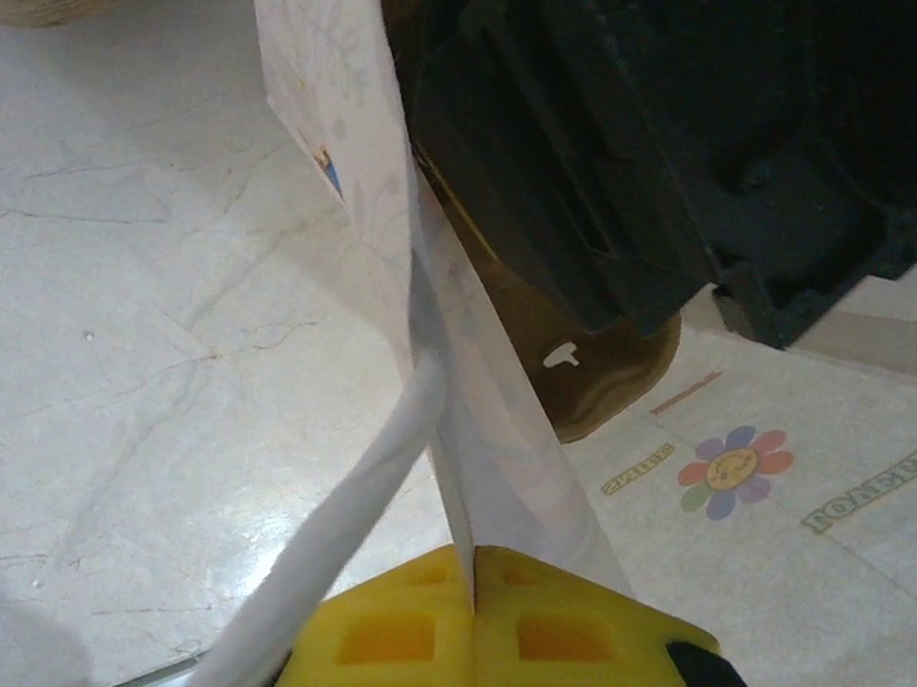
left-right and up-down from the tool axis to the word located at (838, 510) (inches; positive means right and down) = (4.0, 1.6)
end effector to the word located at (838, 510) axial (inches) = 2.4
